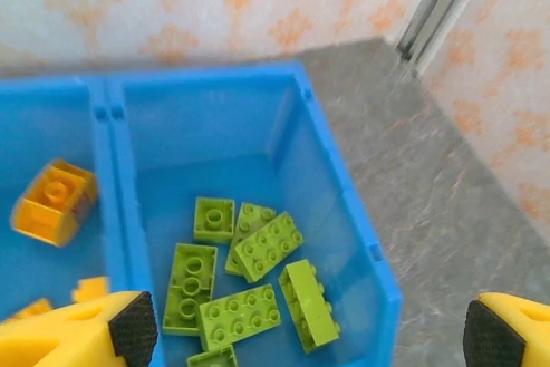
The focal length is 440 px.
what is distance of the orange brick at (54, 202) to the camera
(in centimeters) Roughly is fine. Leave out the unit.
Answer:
32
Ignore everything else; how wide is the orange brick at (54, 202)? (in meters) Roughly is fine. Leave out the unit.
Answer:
0.05
